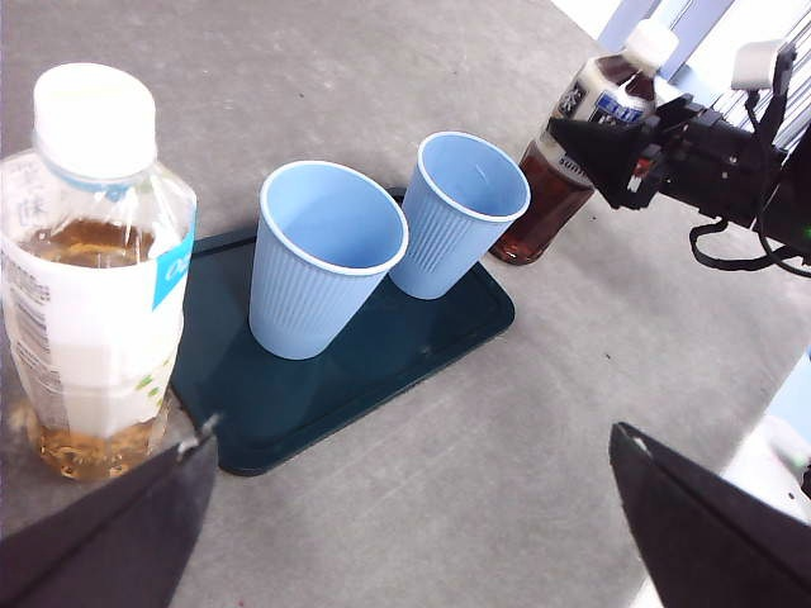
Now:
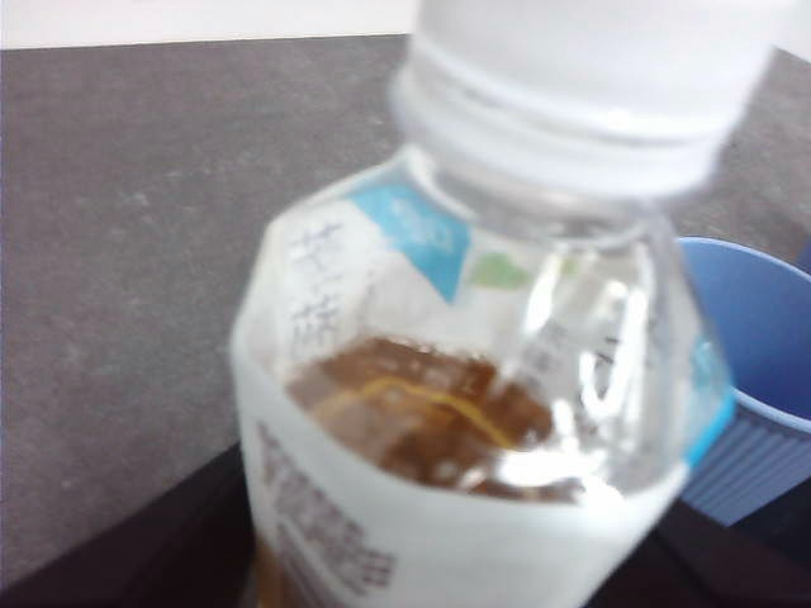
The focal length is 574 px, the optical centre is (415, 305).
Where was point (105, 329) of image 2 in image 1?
out of view
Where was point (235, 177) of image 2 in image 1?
out of view
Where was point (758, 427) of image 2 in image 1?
[314, 271]
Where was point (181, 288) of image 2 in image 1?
out of view
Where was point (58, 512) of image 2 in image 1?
out of view
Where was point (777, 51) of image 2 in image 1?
out of view
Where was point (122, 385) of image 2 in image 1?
out of view
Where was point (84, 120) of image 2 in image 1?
out of view
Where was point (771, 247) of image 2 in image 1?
hidden
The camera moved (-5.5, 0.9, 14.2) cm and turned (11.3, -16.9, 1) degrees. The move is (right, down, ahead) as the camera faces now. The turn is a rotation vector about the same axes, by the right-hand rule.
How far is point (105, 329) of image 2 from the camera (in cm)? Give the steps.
Same point in image 1: out of view, so can't triangulate
Estimated depth ≈ 27.6 cm
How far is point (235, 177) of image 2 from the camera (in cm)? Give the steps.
Same point in image 1: out of view, so can't triangulate
Estimated depth ≈ 38.6 cm
